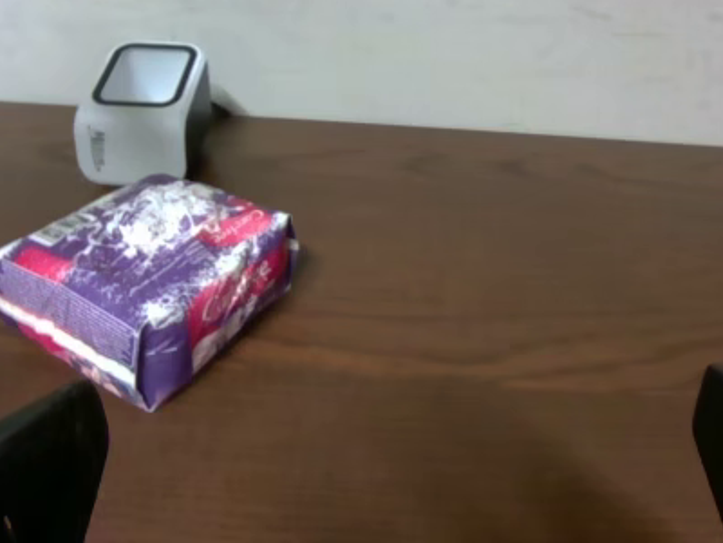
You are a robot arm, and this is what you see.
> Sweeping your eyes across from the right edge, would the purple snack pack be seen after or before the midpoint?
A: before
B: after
B: after
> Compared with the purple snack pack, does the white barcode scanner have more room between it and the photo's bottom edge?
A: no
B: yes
B: yes
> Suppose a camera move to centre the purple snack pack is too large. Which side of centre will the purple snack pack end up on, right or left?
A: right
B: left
A: right
